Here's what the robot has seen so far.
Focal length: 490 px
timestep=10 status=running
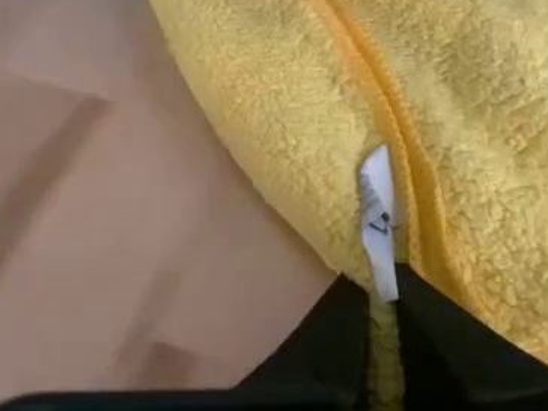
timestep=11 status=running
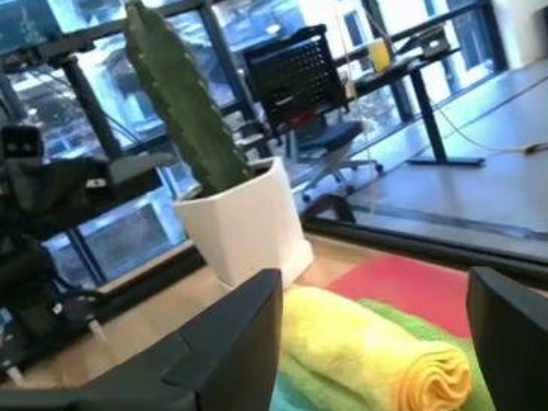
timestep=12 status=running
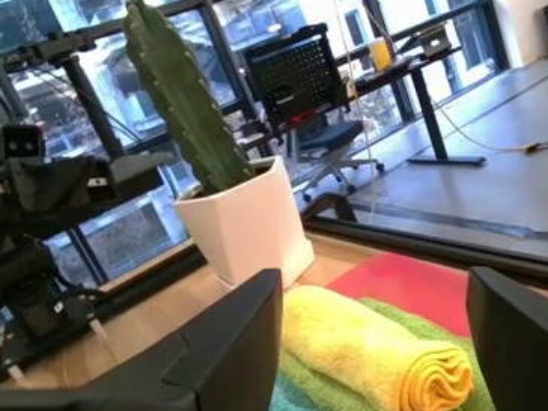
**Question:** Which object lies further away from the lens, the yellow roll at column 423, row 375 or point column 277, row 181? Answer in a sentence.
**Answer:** Between point column 277, row 181 and the yellow roll at column 423, row 375, the one that lies farther from the camera is point column 277, row 181.

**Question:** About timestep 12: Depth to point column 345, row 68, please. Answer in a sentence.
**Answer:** Seen from the camera, point column 345, row 68 lies at a depth of 259.5 cm.

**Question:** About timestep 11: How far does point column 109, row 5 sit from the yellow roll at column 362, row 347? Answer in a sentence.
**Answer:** Between the yellow roll at column 362, row 347 and point column 109, row 5, the distance is 366.6 cm.

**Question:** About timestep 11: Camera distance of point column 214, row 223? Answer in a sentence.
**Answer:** Point column 214, row 223 has a depth from the camera of 55.6 cm.

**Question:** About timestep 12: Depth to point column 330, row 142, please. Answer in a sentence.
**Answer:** The image puts point column 330, row 142 at a depth of 335.6 cm.

